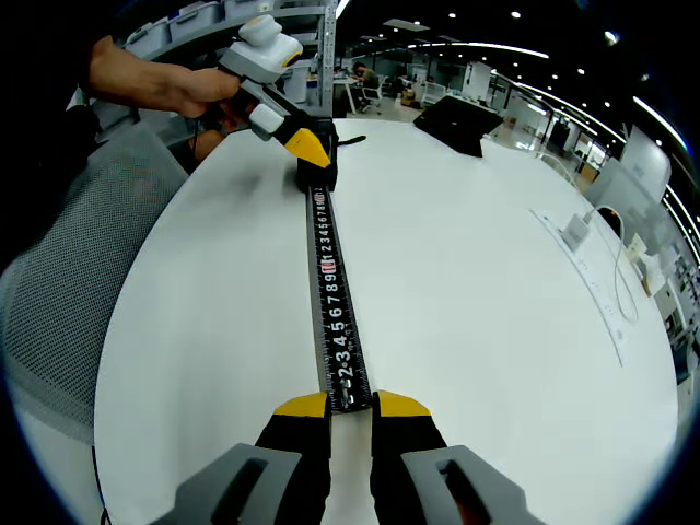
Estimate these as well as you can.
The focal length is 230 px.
the point at (415, 224) depth: 9.2 inches
the point at (447, 353) camera depth: 5.8 inches
Distance (the point at (283, 268), the point at (374, 327)): 3.5 inches
farther object (the point at (188, 233) | the point at (373, 325)): The point at (188, 233)
